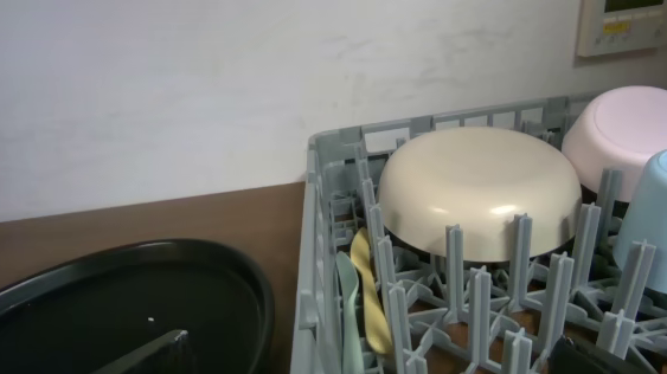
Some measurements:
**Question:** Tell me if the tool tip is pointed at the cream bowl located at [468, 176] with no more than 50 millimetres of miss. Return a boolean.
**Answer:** false

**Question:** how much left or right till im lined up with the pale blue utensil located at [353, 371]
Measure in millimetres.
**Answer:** left by 13 millimetres

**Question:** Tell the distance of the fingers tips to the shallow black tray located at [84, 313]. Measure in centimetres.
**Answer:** around 42.2 centimetres

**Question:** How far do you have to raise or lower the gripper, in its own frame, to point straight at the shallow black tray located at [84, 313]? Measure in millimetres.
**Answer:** down by 185 millimetres

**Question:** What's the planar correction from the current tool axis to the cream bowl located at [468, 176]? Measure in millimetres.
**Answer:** right by 83 millimetres, down by 41 millimetres

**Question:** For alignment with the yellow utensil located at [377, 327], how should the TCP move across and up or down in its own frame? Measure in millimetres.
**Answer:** right by 3 millimetres, down by 130 millimetres

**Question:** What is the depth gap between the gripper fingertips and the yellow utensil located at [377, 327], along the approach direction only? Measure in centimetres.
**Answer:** around 15.8 centimetres

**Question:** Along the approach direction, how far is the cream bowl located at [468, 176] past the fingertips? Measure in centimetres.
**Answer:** around 24.9 centimetres

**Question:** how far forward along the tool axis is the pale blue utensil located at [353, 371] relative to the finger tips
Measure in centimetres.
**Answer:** around 12.0 centimetres

